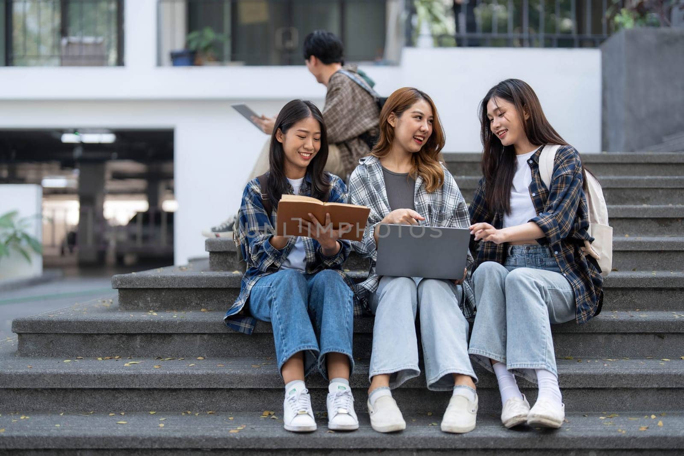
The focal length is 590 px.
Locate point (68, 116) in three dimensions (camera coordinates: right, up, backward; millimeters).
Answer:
(-3441, 1408, -7477)

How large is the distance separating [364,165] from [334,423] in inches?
41.4

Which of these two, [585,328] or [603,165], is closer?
[585,328]

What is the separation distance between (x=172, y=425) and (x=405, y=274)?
38.5 inches

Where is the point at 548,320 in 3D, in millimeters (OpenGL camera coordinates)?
(728, -327, -2096)

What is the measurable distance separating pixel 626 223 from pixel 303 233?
83.8 inches

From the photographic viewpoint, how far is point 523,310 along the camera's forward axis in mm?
2059

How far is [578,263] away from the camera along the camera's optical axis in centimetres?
228

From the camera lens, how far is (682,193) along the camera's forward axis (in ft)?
11.9

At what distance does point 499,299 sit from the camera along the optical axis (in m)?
2.14

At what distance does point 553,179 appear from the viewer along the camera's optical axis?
228 cm

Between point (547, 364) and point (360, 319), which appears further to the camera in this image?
point (360, 319)

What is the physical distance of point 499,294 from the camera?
214 centimetres

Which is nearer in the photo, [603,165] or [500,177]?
[500,177]

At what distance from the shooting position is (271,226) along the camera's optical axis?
2.35m

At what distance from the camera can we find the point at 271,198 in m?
2.38

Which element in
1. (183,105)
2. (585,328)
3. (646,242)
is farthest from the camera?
(183,105)

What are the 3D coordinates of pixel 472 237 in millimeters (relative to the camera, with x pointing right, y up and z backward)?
(544, -41, -2479)

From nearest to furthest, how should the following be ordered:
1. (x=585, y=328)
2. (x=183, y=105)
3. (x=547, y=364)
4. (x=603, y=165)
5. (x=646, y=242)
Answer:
1. (x=547, y=364)
2. (x=585, y=328)
3. (x=646, y=242)
4. (x=603, y=165)
5. (x=183, y=105)

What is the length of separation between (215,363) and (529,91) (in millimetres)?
1653

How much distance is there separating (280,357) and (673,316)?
164cm

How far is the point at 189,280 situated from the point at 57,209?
33.9 feet

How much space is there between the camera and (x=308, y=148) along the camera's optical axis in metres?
2.38
